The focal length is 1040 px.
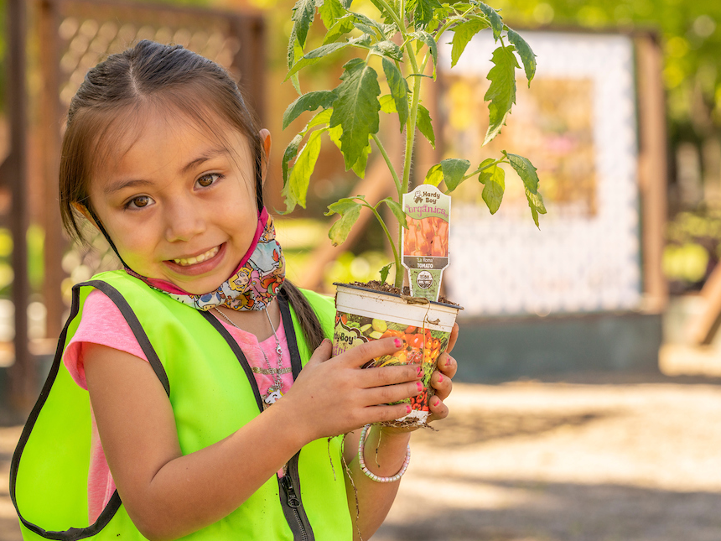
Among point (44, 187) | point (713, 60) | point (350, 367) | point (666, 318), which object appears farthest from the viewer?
point (713, 60)

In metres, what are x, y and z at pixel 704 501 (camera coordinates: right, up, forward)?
(1.41, -0.95, 4.33)

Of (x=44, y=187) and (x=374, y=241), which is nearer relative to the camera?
(x=44, y=187)

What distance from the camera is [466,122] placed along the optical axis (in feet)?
23.6

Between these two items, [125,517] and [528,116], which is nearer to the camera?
[125,517]

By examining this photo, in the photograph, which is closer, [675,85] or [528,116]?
[528,116]

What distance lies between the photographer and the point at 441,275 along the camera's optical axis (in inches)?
53.2

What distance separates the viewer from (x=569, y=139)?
7.48 m

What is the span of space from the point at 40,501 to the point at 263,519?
306 mm

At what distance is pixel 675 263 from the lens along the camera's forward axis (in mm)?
12955

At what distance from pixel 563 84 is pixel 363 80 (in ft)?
21.2

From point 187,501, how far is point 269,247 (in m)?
0.36

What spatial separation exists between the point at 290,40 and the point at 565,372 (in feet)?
20.6

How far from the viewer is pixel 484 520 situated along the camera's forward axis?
4.11 metres

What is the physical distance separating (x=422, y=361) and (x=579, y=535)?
9.36ft

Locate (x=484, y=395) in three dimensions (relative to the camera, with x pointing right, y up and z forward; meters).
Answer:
(0.78, -0.79, 6.64)

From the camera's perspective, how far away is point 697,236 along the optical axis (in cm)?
1137

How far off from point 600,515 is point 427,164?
316cm

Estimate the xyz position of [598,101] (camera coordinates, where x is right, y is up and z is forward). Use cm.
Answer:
(171, 122, 754)

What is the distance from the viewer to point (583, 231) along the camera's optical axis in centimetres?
750

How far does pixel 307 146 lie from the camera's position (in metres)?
1.43

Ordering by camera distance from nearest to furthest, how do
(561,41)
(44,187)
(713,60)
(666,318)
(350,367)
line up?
1. (350,367)
2. (44,187)
3. (561,41)
4. (666,318)
5. (713,60)

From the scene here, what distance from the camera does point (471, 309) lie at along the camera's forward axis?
23.7ft
